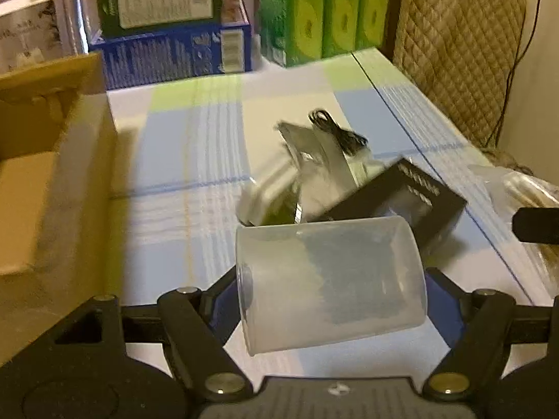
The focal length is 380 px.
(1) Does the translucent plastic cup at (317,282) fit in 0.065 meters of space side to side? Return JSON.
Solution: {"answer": true}
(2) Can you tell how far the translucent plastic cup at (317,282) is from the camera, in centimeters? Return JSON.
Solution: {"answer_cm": 13.6}
